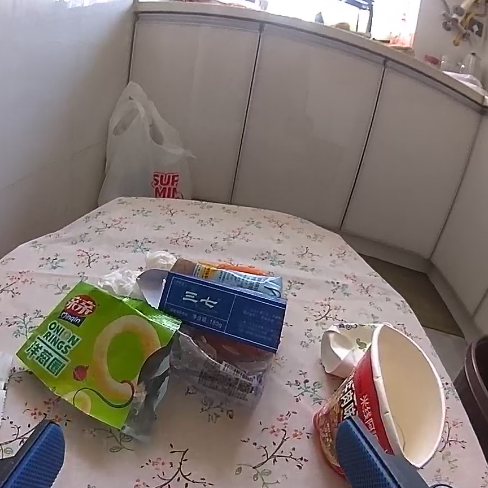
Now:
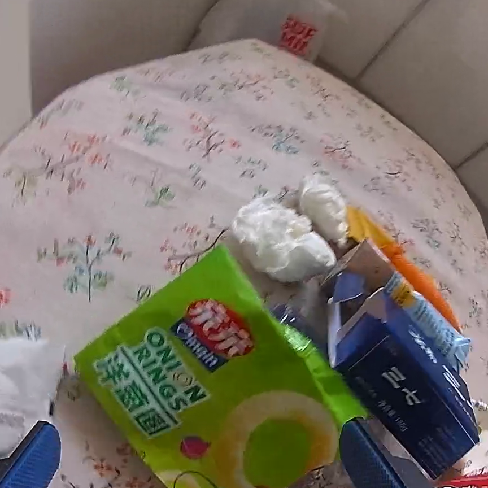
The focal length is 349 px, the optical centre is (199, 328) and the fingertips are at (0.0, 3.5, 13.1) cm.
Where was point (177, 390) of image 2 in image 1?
[64, 342]
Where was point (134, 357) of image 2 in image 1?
[43, 338]
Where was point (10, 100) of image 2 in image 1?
out of view
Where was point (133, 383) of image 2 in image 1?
[44, 350]
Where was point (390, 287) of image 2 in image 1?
[195, 274]
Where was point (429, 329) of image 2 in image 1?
[231, 280]
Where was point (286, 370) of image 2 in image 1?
[115, 309]
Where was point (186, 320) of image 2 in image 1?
[64, 310]
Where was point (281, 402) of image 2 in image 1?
[116, 325]
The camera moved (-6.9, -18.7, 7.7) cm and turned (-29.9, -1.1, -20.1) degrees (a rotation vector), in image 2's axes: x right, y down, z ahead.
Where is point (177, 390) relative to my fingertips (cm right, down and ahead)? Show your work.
Same point in image 1: (64, 342)
Lens distortion: small
Corrected for the turn = (64, 342) rotated by (29.9, 1.1, 20.1) degrees = (89, 92)
Shift in y = 92 - 390 = -298 px
Pixels from centre = 92 - 328 = -236 px
Depth = (focal length * move down - pixels from centre * move ahead) / shift = (349 * (-18.7) - (-236) * 7.7) / (-298) = (-6526.3 - (-1817.2)) / (-298) = -4709.1 / (-298) = 15.8 cm
Right of the camera = (x - centre x) * depth / focal length = (177 - 199) * 15.8 / 349 = -1.0 cm
Down from the camera = (y - centre y) * depth / focal length = (390 - 328) * 15.8 / 349 = 2.8 cm
Offset = (right, down, depth) - fingertips = (-1.0, 2.8, 15.8) - (0.0, 3.5, 13.1) = (-1.0, -0.7, 2.7) cm
Between the fingers? no
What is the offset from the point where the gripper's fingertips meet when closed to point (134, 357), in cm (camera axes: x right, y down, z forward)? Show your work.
Same point in image 1: (43, 338)
Lens distortion: large, but it mostly cancels out here
Corrected for the turn = (43, 338) rotated by (29.9, 1.1, 20.1) degrees = (66, 78)
Shift in y = 78 - 357 = -279 px
Pixels from centre = 78 - 328 = -250 px
Depth = (focal length * move down - pixels from centre * move ahead) / shift = (349 * (-18.7) - (-250) * 7.7) / (-279) = (-6526.3 - (-1925)) / (-279) = -4601.3 / (-279) = 16.5 cm
Right of the camera = (x - centre x) * depth / focal length = (134 - 199) * 16.5 / 349 = -3.1 cm
Down from the camera = (y - centre y) * depth / focal length = (357 - 328) * 16.5 / 349 = 1.4 cm
Offset = (right, down, depth) - fingertips = (-3.1, 1.4, 16.5) - (0.0, 3.5, 13.1) = (-3.1, -2.1, 3.4) cm
Between the fingers? no
